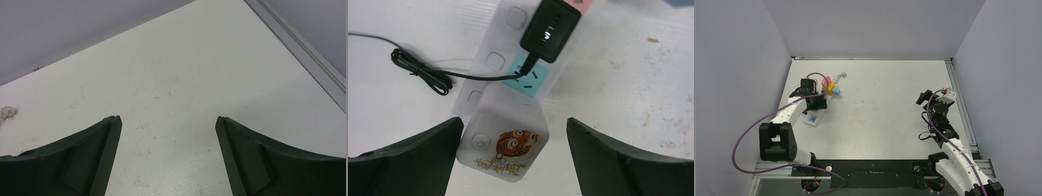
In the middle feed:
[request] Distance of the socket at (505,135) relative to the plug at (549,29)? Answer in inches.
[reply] roughly 4.4 in
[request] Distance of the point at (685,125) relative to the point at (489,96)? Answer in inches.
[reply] roughly 9.8 in
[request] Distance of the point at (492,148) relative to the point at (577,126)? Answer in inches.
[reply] roughly 2.4 in
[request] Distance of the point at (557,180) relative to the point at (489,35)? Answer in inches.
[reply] roughly 8.5 in
